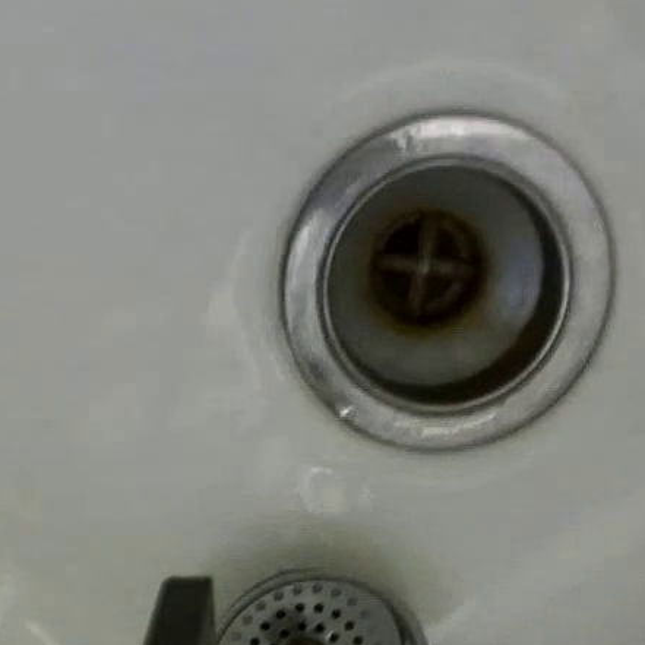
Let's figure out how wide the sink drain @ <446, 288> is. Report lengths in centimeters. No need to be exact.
about 11 cm
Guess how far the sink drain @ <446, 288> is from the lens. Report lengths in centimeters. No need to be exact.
about 37 cm
